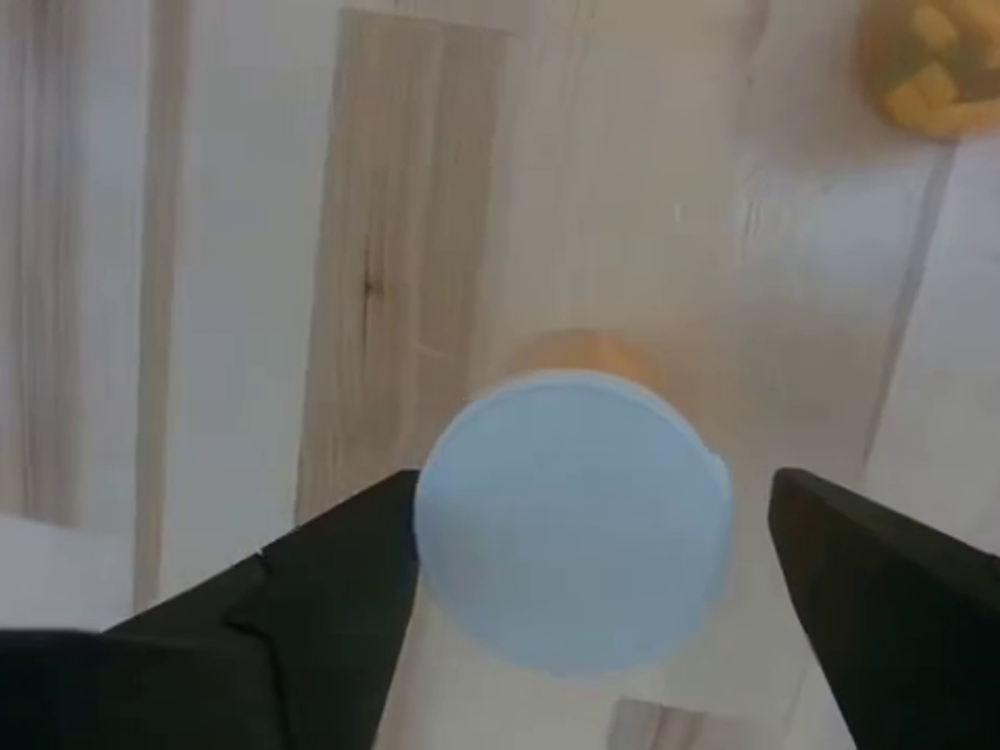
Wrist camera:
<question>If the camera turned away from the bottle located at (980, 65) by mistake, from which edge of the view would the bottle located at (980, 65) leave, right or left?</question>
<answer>right</answer>
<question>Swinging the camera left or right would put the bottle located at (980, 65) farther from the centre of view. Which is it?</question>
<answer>left</answer>
